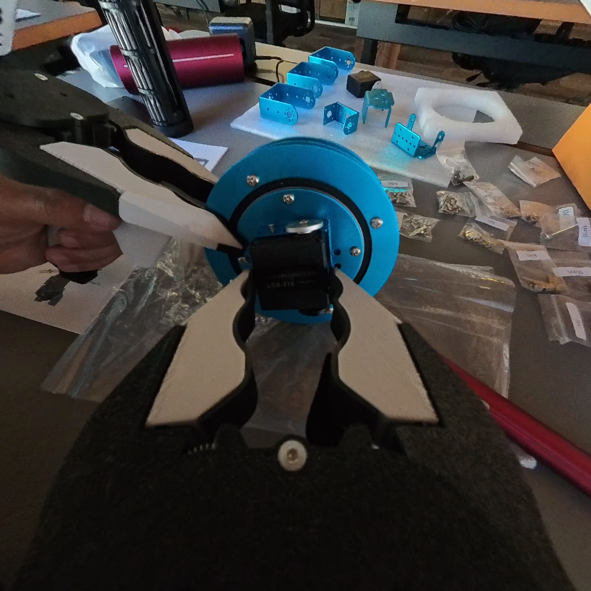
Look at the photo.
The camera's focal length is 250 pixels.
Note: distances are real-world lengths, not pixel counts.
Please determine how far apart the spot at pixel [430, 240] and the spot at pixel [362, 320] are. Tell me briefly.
~198 millimetres

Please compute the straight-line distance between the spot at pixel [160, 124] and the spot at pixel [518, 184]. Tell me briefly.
The distance is about 463 millimetres.

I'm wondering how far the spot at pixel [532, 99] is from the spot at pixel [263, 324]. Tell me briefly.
Somewhere around 570 millimetres.

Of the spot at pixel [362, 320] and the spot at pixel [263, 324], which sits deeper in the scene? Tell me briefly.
The spot at pixel [263, 324].

